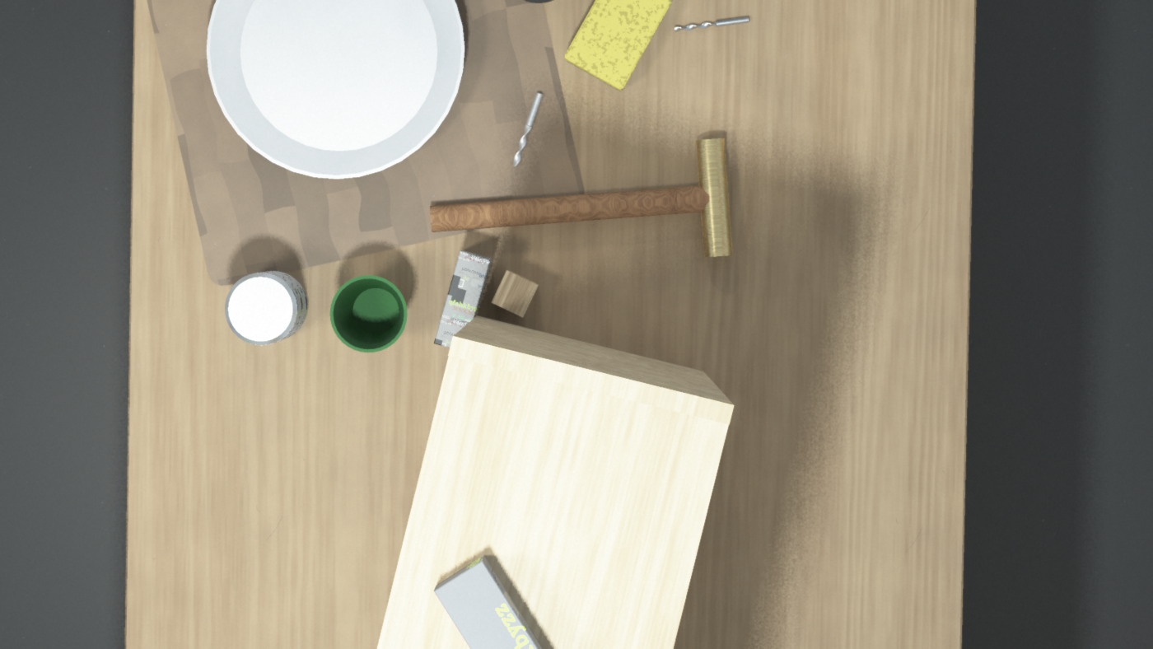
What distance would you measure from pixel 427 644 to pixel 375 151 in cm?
68.1

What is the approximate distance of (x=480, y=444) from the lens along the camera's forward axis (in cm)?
237.3

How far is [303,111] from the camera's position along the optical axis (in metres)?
2.929

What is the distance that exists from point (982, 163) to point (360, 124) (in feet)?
3.092

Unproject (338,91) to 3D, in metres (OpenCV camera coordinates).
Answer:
(-0.225, -0.220, 2.928)

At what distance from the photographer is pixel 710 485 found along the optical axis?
7.789 ft

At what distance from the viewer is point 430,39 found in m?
2.927

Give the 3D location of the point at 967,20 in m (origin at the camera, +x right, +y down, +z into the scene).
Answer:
(0.369, -0.287, 2.931)

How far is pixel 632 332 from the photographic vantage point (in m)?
2.940

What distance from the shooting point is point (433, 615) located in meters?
2.377

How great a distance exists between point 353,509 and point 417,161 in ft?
1.099

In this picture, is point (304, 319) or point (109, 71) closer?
point (304, 319)

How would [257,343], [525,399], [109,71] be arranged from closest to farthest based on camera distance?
[525,399], [257,343], [109,71]

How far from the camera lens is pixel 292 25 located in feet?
9.601

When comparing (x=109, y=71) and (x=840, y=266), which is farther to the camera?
(x=109, y=71)

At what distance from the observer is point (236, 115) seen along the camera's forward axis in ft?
9.505

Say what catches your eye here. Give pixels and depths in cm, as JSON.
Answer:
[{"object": "hammer", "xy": [613, 205], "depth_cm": 291.0}, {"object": "box", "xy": [463, 295], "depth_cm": 286.5}]

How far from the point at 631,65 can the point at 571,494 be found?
639mm
